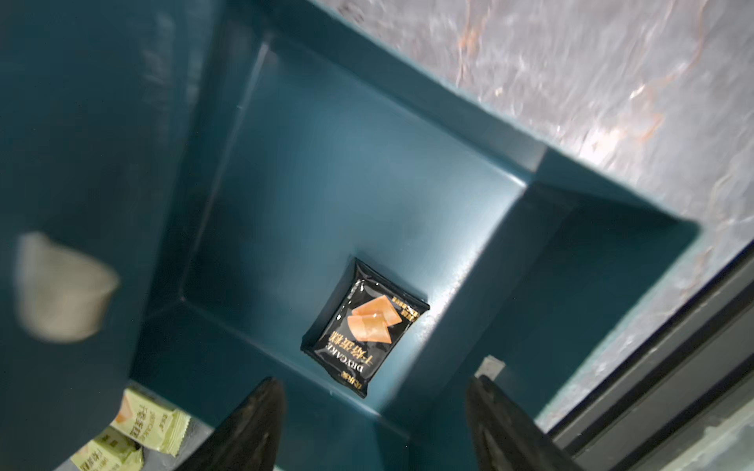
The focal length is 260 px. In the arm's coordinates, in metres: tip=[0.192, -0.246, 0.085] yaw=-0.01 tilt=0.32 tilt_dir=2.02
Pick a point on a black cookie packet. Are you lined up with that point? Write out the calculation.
Black cookie packet: pixel (373, 318)
Going straight down, the gripper lands at: (390, 308)
Error right in the picture ≈ -0.011 m
Error up in the picture ≈ -0.006 m
Picture right, in the arm's axes = (cos(yaw), sin(yaw)) = (cos(-0.01), sin(-0.01)) = (1.000, -0.010)
Picture up, in the arm's axes = (-sin(yaw), cos(yaw)) = (0.010, 1.000)
Move = error right * picture right + error up * picture up = -0.011 * (1.000, -0.010) + (-0.006) * (0.010, 1.000) = (-0.011, -0.006) m
Target = tip + move = (0.192, -0.246) + (-0.011, -0.006) = (0.181, -0.252) m
Distance to move = sqrt((-0.011)^2 + (-0.006)^2) = 0.013 m
Lined up (within 0.02 m)? 0.013 < 0.02, so yes
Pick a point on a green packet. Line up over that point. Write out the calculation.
Green packet: pixel (153, 424)
Going straight down, the gripper lands at: (390, 308)
Error right in the picture ≈ -0.191 m
Error up in the picture ≈ -0.107 m
Picture right, in the arm's axes = (cos(yaw), sin(yaw)) = (cos(-0.01), sin(-0.01)) = (1.000, -0.010)
Picture up, in the arm's axes = (-sin(yaw), cos(yaw)) = (0.010, 1.000)
Move = error right * picture right + error up * picture up = -0.191 * (1.000, -0.010) + (-0.107) * (0.010, 1.000) = (-0.192, -0.105) m
Target = tip + move = (0.192, -0.246) + (-0.192, -0.105) = (0.000, -0.351) m
Distance to move = sqrt((-0.192)^2 + (-0.105)^2) = 0.219 m
Already lined up (within 0.02 m)? 0.219 >= 0.02, so no
